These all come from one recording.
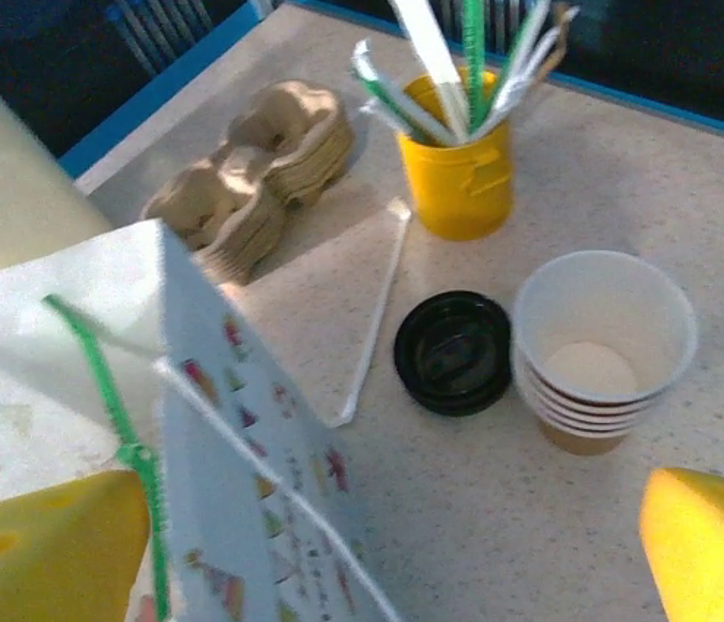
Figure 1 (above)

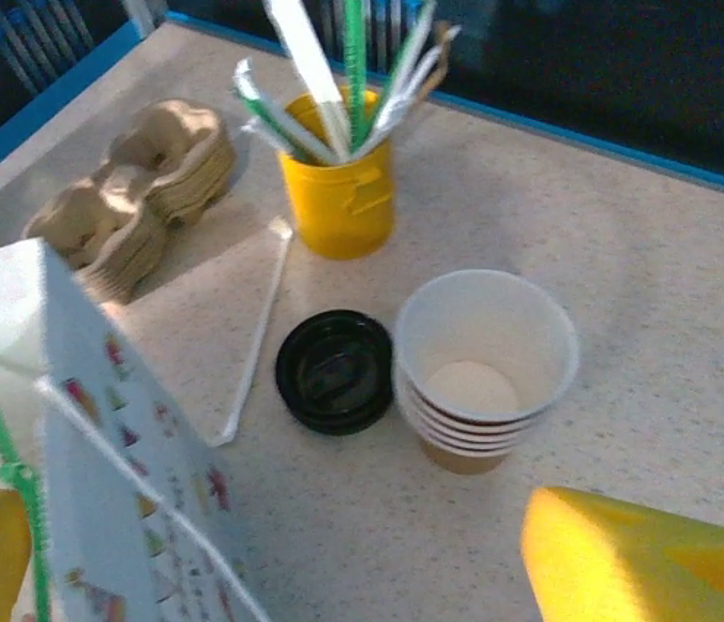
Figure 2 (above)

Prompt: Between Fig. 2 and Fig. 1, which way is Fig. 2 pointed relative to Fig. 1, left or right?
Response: right

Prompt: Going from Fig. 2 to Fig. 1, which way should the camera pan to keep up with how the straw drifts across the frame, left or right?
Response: right

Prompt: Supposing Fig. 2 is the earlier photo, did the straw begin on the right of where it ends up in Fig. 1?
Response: no

